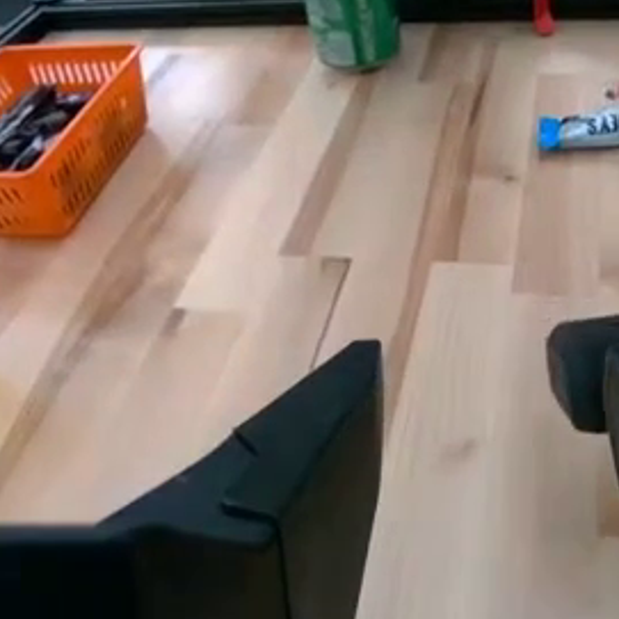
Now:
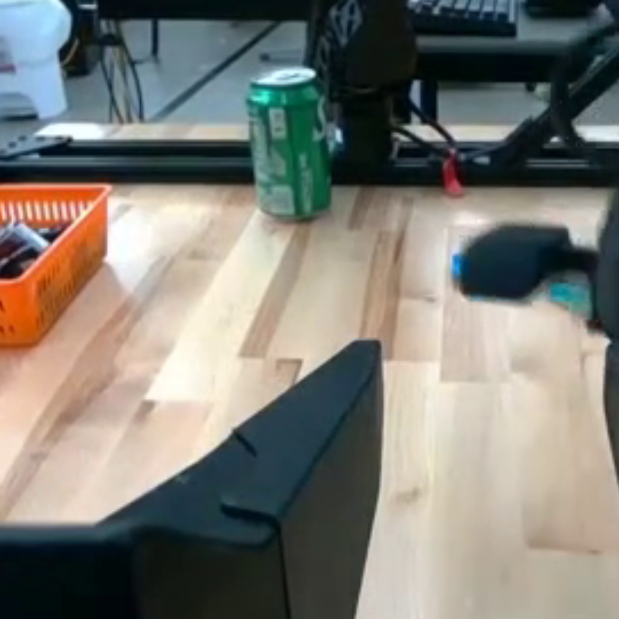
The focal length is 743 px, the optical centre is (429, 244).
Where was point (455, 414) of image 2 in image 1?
[526, 339]
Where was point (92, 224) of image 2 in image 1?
[123, 91]
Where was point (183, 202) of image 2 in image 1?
[238, 49]
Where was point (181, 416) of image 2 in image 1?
[211, 333]
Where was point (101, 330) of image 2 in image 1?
[137, 216]
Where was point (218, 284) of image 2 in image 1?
[265, 157]
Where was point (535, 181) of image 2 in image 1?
out of view
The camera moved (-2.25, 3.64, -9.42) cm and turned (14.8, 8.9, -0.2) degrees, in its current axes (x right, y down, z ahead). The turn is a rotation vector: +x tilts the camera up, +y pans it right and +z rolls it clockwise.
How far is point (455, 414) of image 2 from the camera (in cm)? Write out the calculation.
In image 1: (526, 339)
Lens distortion: small
Without the rotation = (526, 339) rotated by (-14.8, -8.9, 0.2) degrees = (411, 544)
Shift in y = 544 - 414 = 130 px
Pixels from centre = 544 - 244 = 300 px
Depth = (focal length * move down - pixels from centre * move ahead) / shift = (743 * 3.64 - 300 * (-9.42)) / 130 = (2704.52 - (-2826)) / 130 = 5530.52 / 130 = 42.5 cm
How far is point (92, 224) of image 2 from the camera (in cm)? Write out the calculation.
In image 1: (123, 91)
Lens distortion: small
Without the rotation = (123, 91) rotated by (-14.8, -8.9, 0.2) degrees = (-14, 280)
Shift in x = -14 - 92 = -106 px
Pixels from centre = -14 - 429 = -443 px
Depth = (focal length * move right - pixels from centre * move ahead) / shift = (743 * (-2.25) - (-443) * (-9.42)) / (-106) = (-1671.75 - 4173.06) / (-106) = -5844.81 / (-106) = 55.1 cm
